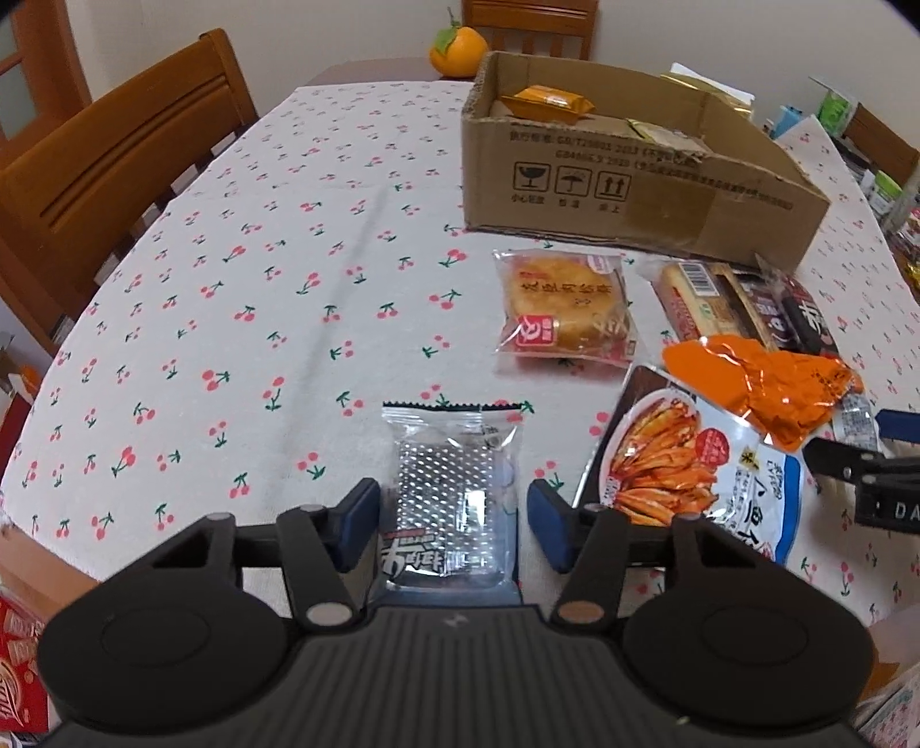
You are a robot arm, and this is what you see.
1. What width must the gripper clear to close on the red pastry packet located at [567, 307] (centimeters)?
5.9 cm.
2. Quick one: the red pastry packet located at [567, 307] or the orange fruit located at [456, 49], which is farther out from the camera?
The orange fruit.
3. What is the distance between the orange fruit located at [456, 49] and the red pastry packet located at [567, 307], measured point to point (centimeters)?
46.2 cm.
